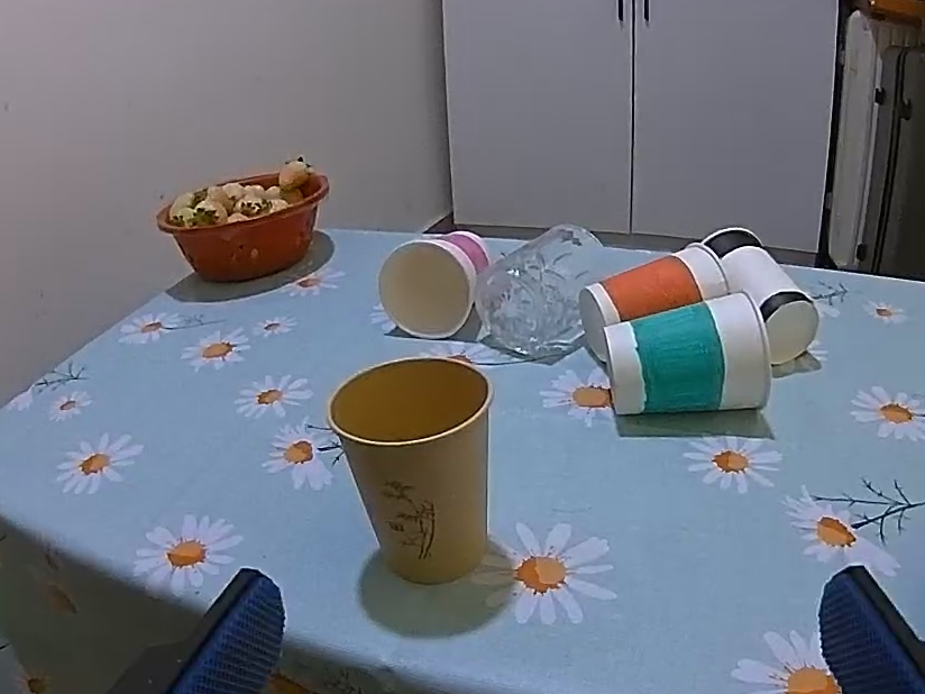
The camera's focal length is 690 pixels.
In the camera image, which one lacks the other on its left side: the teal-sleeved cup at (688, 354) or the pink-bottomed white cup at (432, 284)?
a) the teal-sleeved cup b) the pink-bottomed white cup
b) the pink-bottomed white cup
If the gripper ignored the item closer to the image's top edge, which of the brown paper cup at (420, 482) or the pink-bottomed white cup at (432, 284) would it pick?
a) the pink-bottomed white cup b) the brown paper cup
b) the brown paper cup
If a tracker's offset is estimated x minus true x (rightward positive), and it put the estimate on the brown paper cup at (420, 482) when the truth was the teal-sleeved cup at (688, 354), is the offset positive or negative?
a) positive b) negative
b) negative
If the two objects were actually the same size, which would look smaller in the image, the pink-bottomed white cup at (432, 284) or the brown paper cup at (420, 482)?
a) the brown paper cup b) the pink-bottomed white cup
b) the pink-bottomed white cup
